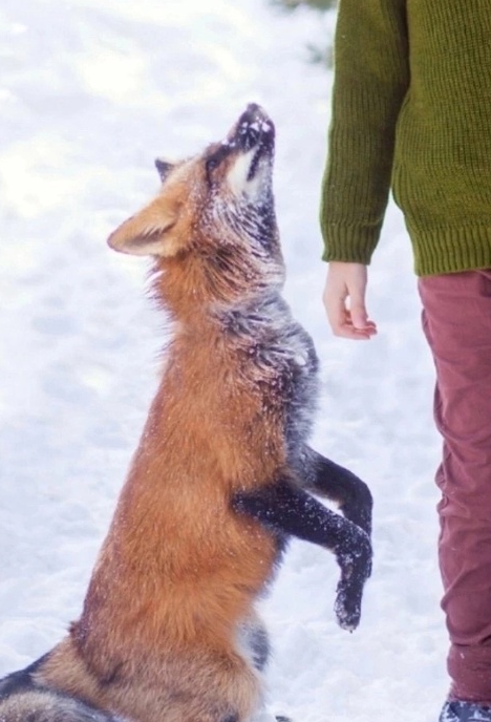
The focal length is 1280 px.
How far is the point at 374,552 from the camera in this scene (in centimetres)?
293

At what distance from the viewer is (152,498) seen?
2.25m

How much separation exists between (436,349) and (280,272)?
31cm

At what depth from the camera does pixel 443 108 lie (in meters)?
2.10

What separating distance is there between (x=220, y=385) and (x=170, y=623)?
0.42 meters

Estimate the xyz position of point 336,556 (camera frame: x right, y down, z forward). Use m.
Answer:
(0.16, 0.35, 2.31)

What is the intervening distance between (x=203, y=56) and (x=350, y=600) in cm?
304

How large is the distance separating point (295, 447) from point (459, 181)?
1.81 ft

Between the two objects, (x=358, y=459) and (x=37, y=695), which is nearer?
(x=37, y=695)

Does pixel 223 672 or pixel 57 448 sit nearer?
pixel 223 672

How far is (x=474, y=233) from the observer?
2.08 metres

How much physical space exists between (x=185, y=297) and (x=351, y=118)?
1.39ft

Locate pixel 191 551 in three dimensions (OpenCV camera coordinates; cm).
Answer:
(-9, 33, 223)

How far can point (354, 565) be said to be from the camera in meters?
2.31

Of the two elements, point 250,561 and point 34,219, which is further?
point 34,219

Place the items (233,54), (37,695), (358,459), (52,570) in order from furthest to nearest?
(233,54)
(358,459)
(52,570)
(37,695)

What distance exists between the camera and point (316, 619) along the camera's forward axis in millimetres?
2645

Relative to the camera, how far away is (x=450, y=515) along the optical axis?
2261 millimetres

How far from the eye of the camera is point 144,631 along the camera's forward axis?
2.22m

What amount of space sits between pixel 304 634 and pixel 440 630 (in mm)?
327

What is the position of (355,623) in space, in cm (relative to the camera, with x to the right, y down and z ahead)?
(20, 49, 236)

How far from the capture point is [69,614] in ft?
8.38

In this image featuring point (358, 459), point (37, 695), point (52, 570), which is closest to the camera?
point (37, 695)
